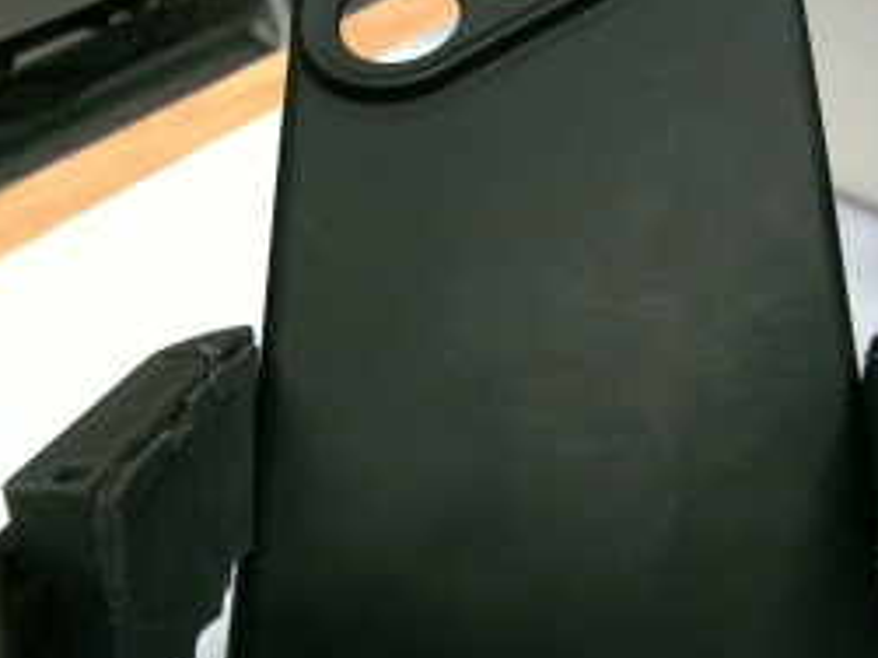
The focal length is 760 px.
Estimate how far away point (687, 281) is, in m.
0.089
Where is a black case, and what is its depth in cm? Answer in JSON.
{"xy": [561, 582], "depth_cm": 7.9}
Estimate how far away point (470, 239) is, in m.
0.090
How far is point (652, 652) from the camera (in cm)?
7.7
